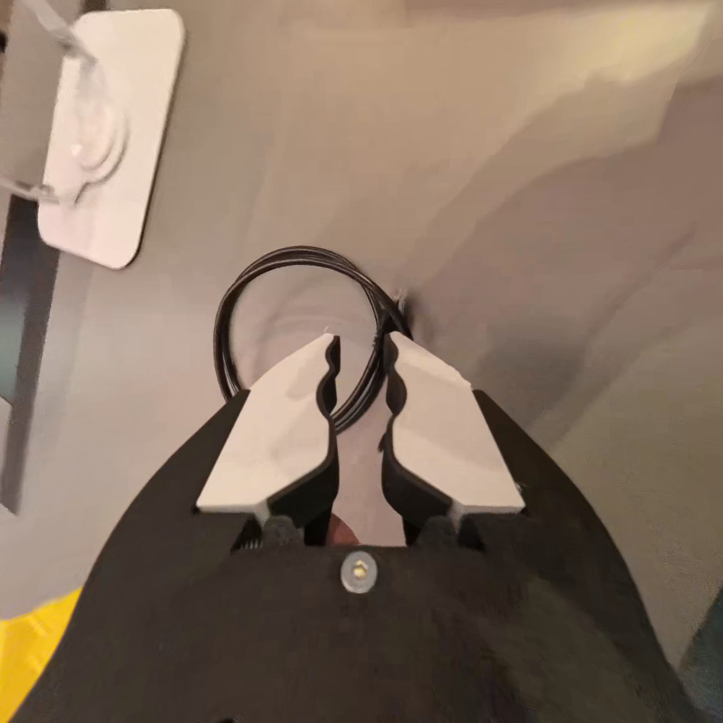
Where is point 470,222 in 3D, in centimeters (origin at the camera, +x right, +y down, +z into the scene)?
(6.5, -8.3, 18.2)

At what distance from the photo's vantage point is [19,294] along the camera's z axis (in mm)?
359

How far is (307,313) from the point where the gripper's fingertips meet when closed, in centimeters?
9.3

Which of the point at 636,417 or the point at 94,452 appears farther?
the point at 94,452

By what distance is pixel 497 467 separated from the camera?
70 mm

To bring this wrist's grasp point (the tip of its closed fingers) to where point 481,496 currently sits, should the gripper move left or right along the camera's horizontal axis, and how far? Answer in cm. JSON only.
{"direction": "right", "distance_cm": 2.5}

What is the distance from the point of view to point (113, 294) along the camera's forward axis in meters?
0.299

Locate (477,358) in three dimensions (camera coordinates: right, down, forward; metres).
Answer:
(0.069, -0.002, 0.182)

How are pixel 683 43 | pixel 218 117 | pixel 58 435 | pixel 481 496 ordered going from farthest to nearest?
1. pixel 58 435
2. pixel 218 117
3. pixel 683 43
4. pixel 481 496

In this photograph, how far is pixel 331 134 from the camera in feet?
0.700

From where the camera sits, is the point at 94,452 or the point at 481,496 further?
the point at 94,452

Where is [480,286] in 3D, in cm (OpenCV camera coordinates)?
(7.1, -4.5, 18.0)

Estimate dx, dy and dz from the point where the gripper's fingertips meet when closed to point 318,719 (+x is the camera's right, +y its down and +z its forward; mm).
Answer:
(-6, 53, -106)

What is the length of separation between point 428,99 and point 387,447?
0.221 m

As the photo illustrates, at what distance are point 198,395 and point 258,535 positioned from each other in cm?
23.2

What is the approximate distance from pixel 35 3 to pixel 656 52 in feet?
1.444

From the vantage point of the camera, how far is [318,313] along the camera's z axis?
0.719 ft

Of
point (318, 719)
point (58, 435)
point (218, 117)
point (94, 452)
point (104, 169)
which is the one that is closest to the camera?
point (318, 719)

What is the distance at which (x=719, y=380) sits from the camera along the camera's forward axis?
5.63 inches

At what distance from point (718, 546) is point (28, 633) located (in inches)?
15.17

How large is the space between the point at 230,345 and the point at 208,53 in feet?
0.798

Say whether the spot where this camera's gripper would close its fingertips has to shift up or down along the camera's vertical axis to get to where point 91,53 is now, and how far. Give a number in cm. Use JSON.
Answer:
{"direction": "up", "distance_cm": 27.7}

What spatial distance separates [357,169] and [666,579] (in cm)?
29.0

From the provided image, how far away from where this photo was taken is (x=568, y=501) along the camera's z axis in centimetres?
6.3

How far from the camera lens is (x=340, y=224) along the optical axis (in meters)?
0.212

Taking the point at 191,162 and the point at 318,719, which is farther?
the point at 191,162

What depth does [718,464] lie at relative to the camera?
0.144m
